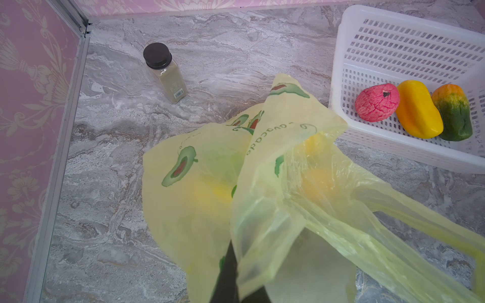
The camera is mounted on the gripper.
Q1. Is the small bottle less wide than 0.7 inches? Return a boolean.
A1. false

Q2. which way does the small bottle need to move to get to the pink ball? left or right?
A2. right

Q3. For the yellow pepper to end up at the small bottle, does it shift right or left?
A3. left

